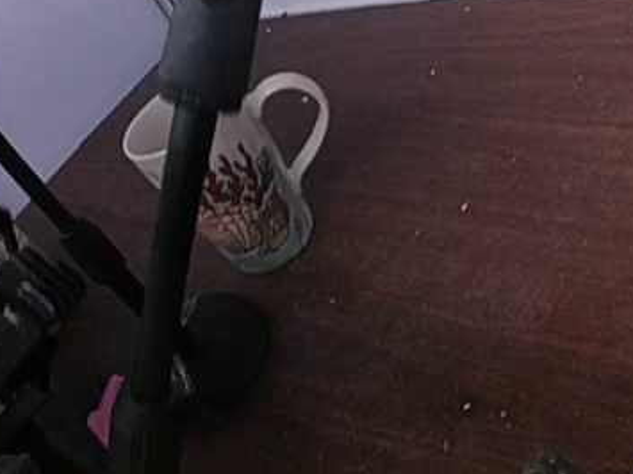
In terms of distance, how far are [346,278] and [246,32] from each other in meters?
0.299

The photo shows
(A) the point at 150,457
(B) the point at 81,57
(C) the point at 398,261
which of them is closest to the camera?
(A) the point at 150,457

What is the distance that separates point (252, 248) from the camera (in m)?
0.441

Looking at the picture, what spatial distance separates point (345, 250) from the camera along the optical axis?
0.443 meters

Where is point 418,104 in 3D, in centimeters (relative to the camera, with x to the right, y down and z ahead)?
(9.1, -11.6, 52.1)

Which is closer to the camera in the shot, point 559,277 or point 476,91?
point 559,277

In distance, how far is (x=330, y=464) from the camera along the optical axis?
0.333 metres

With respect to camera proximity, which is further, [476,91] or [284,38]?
[284,38]

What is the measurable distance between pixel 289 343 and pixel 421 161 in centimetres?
17.6

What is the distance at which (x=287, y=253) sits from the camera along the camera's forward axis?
45.5cm

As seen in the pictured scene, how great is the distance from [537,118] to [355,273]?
0.185 metres

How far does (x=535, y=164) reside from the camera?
41.4 centimetres

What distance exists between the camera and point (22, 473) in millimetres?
89

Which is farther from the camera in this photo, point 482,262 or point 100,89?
point 100,89

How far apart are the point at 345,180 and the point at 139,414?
0.347 m

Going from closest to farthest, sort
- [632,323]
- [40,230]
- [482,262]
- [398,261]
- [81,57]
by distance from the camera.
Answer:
[632,323], [482,262], [398,261], [40,230], [81,57]

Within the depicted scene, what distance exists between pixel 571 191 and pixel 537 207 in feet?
0.087

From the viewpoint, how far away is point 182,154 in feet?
0.491

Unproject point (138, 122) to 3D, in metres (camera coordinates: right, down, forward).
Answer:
(-0.129, -0.083, 0.420)

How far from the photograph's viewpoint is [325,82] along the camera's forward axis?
61.4cm

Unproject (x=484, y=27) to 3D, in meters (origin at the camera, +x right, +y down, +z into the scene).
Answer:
(0.168, -0.202, 0.556)

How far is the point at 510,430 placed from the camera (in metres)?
0.300

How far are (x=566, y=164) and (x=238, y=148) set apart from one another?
0.746 feet
